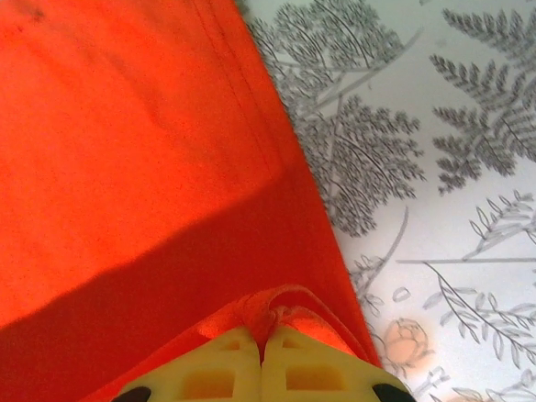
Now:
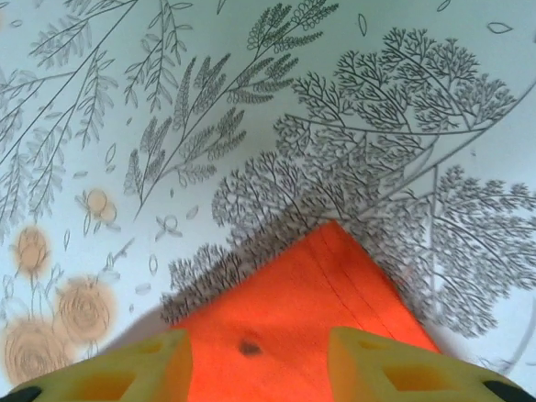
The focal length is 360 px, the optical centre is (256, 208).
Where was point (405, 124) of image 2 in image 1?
[321, 61]
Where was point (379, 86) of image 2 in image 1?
[306, 32]
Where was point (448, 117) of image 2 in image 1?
[353, 58]
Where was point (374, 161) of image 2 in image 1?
[295, 89]
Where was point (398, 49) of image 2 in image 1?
[322, 3]
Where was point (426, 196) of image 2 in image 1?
[331, 119]
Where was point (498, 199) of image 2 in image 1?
[385, 124]
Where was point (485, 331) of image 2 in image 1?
[366, 232]
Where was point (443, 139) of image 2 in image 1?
[349, 75]
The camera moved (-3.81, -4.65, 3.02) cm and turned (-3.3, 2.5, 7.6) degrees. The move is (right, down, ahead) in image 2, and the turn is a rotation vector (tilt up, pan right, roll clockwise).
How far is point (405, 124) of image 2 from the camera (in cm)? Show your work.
In image 1: (321, 61)
Lens distortion: small
Without the rotation = (321, 61) rotated by (3.3, -2.5, -7.6) degrees = (285, 31)
Disparity in x = 285 − 405 = -120 px
Pixels from centre = 285 − 256 = 29 px
Depth = (focal length × move right − pixels from centre × move ahead) ÷ disparity = (360 × (-3.81) − 29 × 3.02) ÷ (-120) = (-1371.6 − 87.58) ÷ (-120) = -1459.18 ÷ (-120) = 12.2 cm
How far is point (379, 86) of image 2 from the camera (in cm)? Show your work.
In image 1: (306, 32)
Lens distortion: small
Without the rotation = (306, 32) rotated by (3.3, -2.5, -7.6) degrees = (266, 2)
Disparity in x = 266 − 379 = -113 px
Pixels from centre = 266 − 256 = 10 px
Depth = (focal length × move right − pixels from centre × move ahead) ÷ disparity = (360 × (-3.81) − 10 × 3.02) ÷ (-113) = (-1371.6 − 30.2) ÷ (-113) = -1401.8 ÷ (-113) = 12.4 cm
